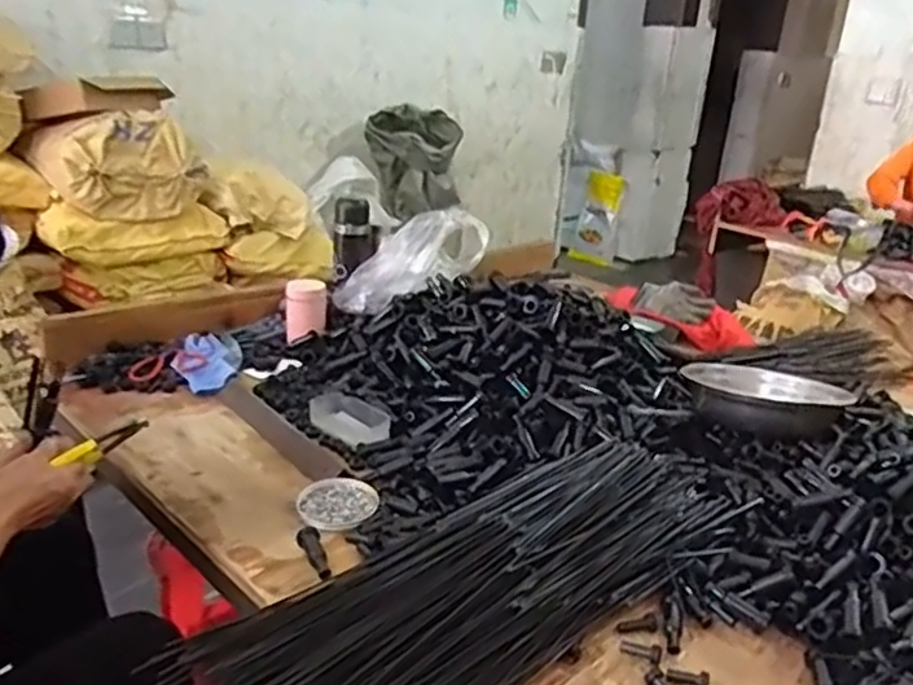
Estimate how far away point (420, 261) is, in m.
1.300
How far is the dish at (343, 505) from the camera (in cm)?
90.5
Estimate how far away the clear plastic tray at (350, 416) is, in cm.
107.1
